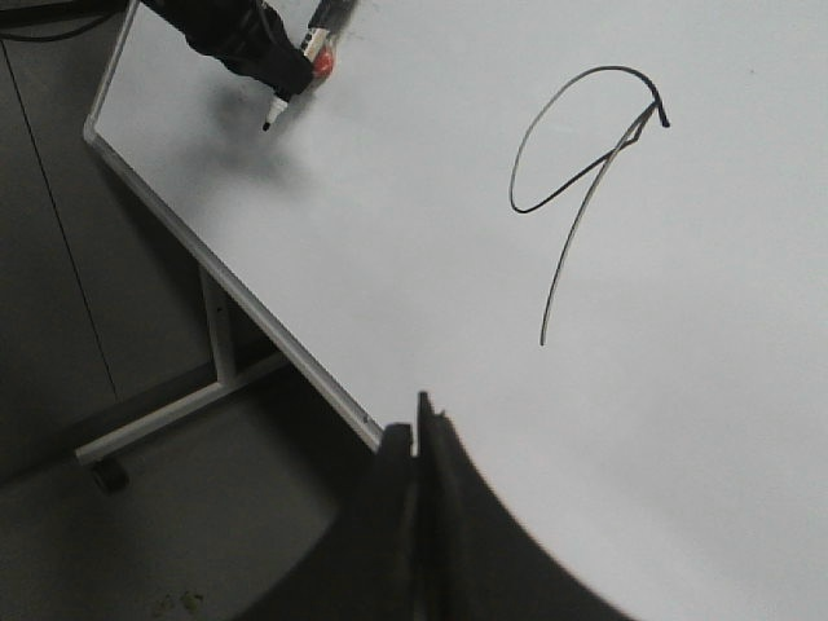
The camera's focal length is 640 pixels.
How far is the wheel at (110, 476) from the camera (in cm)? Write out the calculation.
True size ≈ 6.5 cm
Opposite edges: (102, 460), (118, 491)
Size in pixels = √((118 − 102)² + (491 − 460)²) = 35 px
Distance = focal length × true size / size in pixels = 640 × 6.5 / 35 = 118.9 cm
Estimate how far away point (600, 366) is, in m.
0.383
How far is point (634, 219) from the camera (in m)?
0.377
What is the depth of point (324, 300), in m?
0.533
